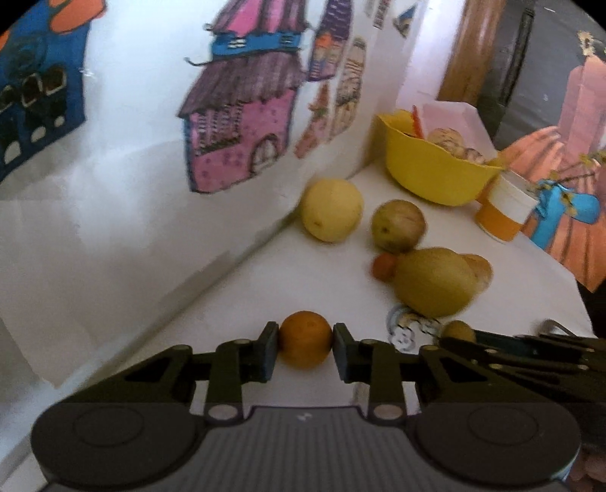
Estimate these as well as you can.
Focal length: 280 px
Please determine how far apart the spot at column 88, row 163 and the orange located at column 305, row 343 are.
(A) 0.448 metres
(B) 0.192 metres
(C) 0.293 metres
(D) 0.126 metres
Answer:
D
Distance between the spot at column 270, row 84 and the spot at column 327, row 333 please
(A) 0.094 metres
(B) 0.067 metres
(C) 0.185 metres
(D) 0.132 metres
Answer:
D
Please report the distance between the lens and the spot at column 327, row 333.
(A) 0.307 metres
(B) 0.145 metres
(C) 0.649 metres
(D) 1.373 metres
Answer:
B
